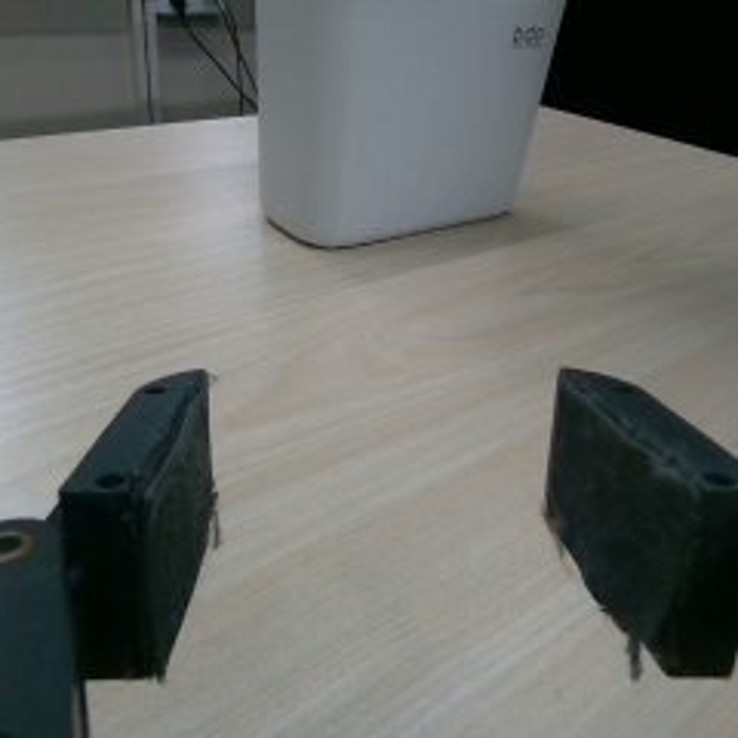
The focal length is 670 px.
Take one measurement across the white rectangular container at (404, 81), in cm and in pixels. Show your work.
True span ≈ 13.8 cm
Edges: (259, 123), (530, 123)
Span in the image = 530 - 259 = 271 px
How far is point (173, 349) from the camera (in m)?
0.236
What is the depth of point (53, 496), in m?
0.172
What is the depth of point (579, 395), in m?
0.095
